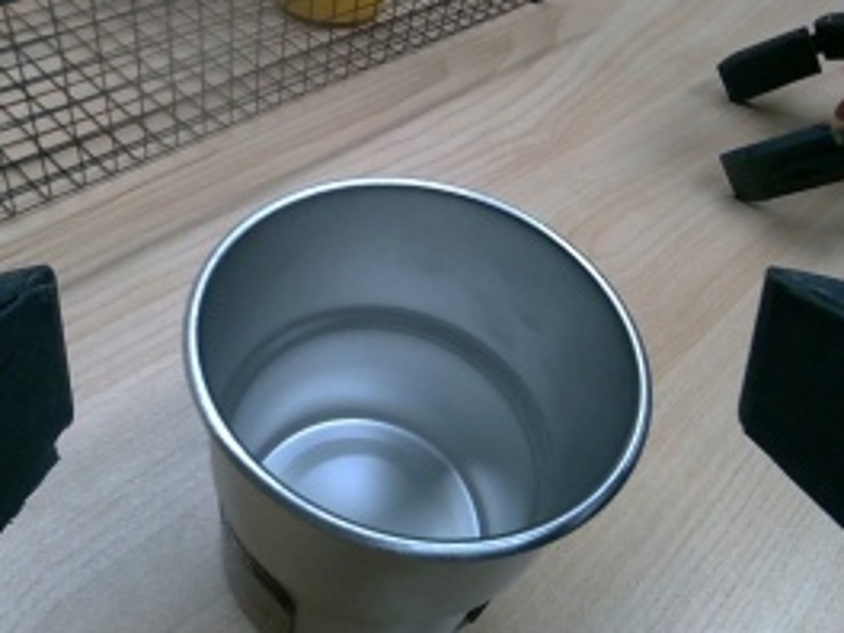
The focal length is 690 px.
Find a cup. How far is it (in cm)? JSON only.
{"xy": [417, 394], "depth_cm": 17.9}
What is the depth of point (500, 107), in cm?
32.0
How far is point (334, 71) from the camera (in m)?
0.33
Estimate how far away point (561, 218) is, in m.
0.27
